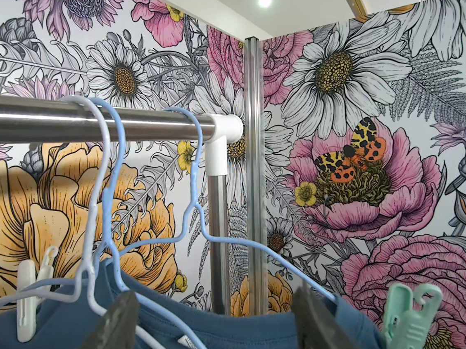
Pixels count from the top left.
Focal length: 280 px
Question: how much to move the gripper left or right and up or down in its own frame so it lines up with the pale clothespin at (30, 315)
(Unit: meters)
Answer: 0.168 meters to the left / 0.149 meters down.

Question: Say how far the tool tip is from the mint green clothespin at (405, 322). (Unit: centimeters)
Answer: 14.4 centimeters.

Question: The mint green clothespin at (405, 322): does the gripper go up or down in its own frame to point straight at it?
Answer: Down.

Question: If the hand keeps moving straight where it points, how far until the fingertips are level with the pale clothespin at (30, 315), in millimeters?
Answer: 96 millimeters.

